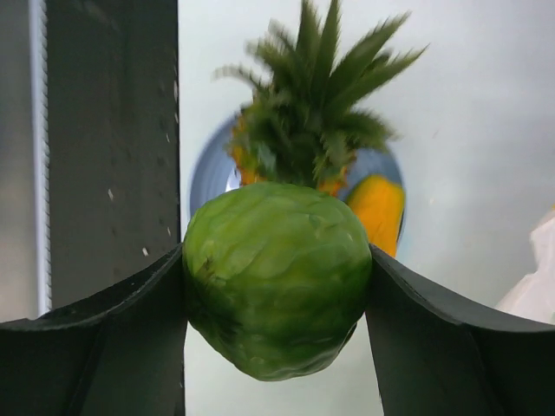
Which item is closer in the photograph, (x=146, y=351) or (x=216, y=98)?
(x=146, y=351)

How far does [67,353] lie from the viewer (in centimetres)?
5.7

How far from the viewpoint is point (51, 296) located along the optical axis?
0.307m

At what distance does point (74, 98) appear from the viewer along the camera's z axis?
304 mm

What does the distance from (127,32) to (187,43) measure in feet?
0.176

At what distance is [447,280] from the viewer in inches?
13.39

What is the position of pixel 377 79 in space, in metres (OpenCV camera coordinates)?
(0.047, -0.064, 0.164)

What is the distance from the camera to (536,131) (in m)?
0.344

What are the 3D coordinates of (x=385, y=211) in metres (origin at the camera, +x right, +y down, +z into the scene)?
(0.084, 0.001, 0.273)

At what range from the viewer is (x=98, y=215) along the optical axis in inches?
12.17

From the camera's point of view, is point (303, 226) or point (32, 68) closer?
point (303, 226)

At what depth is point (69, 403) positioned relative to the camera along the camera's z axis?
0.063 meters

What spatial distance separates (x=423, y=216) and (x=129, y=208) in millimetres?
282

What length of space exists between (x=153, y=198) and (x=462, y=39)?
34.1 centimetres

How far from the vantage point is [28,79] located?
0.983 feet

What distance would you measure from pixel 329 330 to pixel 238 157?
0.155 m

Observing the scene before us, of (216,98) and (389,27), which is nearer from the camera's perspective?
(389,27)

